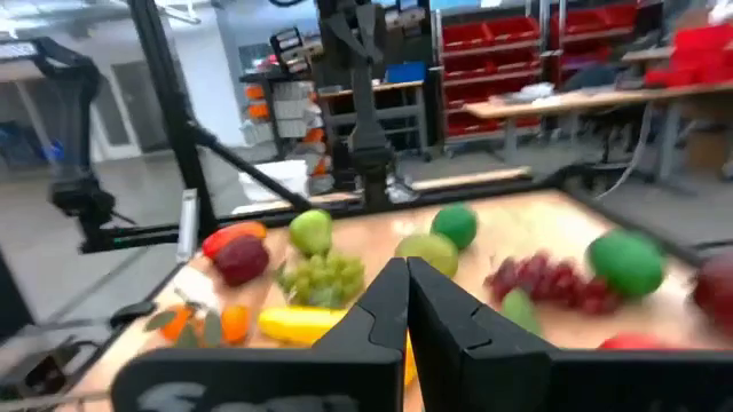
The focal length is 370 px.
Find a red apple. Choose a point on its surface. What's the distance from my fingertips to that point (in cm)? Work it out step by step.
Where the fingertips would meet: pixel (404, 271), depth ≈ 10.9 cm
Red apple: pixel (714, 287), depth ≈ 32.8 cm
Forward = object depth - fingertip depth = 32.8 - 10.9 = 21.9 cm
Right of the fingertips ≈ 29.9 cm
Down from the fingertips ≈ 5.3 cm
Distance = √(forward² + right² + down²) = √(21.9² + 29.9² + 5.3²) = 37.4 cm
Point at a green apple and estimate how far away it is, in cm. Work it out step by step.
Position in the image: (312, 227)
Edge pixels: (310, 211), (310, 255)
Size in the image = 255 - 211 = 44 px
True size ≈ 7.4 cm
Depth = focal length × true size / size in the image = 370 × 7.4 / 44 = 62.2 cm
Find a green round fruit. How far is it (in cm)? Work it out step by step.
Position in the image: (454, 222)
Edge pixels: (438, 212), (474, 235)
Size in the image = √((474 - 438)² + (235 - 212)²) = 43 px
True size ≈ 6.2 cm
Depth = focal length × true size / size in the image = 370 × 6.2 / 43 = 53.3 cm
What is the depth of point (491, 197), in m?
0.757
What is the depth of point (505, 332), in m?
0.062
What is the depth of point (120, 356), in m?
0.435
